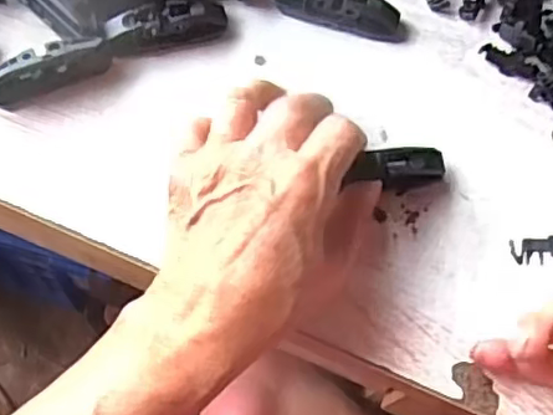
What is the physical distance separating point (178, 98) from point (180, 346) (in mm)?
156

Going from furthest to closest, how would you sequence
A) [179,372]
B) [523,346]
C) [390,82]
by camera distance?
1. [390,82]
2. [523,346]
3. [179,372]

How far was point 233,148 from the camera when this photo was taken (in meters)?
0.33

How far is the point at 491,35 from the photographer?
42.9 centimetres

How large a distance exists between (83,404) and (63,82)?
0.603 ft

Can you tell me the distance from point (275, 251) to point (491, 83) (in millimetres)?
190

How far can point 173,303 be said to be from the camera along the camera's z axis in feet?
1.02

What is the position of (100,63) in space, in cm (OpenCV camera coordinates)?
(-10.0, -8.1, 39.2)

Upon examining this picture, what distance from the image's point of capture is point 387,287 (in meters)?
0.37

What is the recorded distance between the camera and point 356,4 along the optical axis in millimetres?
413

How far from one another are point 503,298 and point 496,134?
0.10 metres

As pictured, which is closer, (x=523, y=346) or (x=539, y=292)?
(x=523, y=346)

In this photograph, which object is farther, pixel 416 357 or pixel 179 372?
pixel 416 357

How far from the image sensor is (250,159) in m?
0.32

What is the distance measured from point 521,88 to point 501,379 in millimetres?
167

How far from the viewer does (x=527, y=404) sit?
0.35m

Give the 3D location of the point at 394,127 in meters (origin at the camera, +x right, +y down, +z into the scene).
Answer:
(0.065, -0.045, 0.405)

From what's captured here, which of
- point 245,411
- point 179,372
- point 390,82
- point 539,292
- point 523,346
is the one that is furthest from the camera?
point 245,411

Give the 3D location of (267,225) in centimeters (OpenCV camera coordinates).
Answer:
(-0.4, 0.8, 30.8)

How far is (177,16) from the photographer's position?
1.300ft

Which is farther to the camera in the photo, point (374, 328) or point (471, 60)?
point (471, 60)

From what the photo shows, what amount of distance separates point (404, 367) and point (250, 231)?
0.11 metres

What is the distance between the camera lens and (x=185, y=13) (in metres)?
0.40
